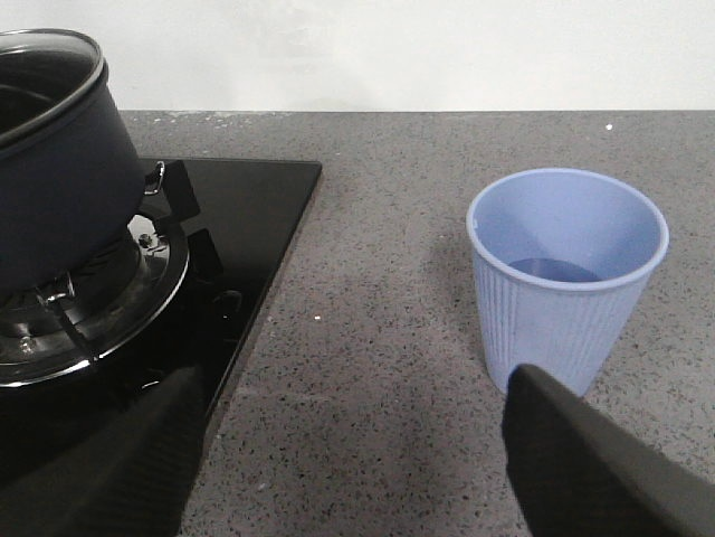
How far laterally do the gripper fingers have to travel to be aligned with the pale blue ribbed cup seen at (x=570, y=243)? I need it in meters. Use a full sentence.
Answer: The TCP must translate sideways to align with the pale blue ribbed cup seen at (x=570, y=243), by 0.108 m to the right.
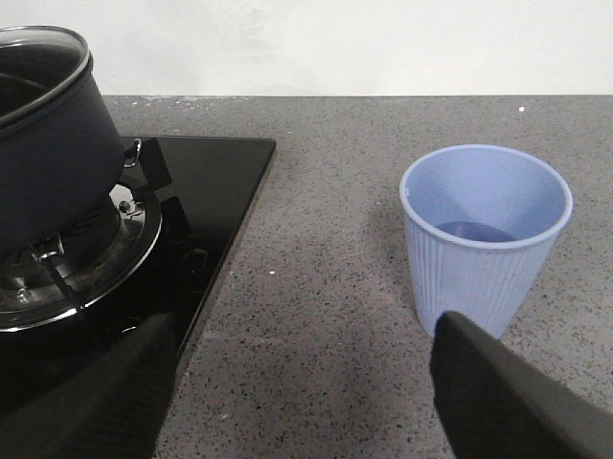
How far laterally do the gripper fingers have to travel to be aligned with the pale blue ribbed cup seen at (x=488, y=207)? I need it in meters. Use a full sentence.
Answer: The TCP must translate sideways to align with the pale blue ribbed cup seen at (x=488, y=207), by 0.108 m to the right.
